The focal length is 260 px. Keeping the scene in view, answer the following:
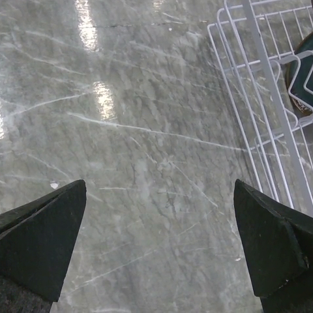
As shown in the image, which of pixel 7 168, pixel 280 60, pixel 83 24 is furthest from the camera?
pixel 280 60

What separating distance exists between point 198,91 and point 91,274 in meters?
0.264

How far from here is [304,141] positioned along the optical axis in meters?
0.404

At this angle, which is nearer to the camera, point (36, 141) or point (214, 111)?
point (36, 141)

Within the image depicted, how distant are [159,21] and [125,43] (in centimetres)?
5.8

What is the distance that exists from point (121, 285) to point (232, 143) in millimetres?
235

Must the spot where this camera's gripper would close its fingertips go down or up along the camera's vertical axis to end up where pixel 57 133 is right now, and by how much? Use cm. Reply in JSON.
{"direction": "up", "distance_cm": 4.3}

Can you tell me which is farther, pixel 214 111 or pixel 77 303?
pixel 214 111

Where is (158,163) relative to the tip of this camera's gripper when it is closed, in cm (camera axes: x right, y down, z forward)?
(0.1, -0.9, 17.6)

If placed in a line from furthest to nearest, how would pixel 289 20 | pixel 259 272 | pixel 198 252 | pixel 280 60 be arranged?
pixel 289 20 → pixel 280 60 → pixel 198 252 → pixel 259 272

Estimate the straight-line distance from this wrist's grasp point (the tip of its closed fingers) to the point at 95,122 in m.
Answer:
0.180

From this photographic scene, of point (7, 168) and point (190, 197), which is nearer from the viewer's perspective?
point (7, 168)

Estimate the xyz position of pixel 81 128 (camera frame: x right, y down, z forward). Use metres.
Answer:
(-0.086, -0.032, 0.299)

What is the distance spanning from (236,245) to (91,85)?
285mm

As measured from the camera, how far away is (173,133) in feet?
1.093

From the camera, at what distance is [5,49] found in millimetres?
278

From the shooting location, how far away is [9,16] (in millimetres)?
281

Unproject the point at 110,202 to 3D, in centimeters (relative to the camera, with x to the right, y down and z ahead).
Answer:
(-5.4, 5.4, 30.5)

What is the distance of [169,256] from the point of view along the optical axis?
1.066 feet

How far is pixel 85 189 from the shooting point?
15.0 centimetres

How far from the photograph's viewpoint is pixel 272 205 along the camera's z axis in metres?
0.101

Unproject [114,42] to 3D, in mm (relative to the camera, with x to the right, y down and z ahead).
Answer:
(-51, -140, 315)

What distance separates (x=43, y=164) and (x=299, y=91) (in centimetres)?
36.2

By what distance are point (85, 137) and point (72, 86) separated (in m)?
0.059

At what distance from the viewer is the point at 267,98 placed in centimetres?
38.4

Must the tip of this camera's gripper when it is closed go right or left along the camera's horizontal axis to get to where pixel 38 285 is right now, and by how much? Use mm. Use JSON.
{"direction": "left", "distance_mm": 46}

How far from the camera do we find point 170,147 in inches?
13.05
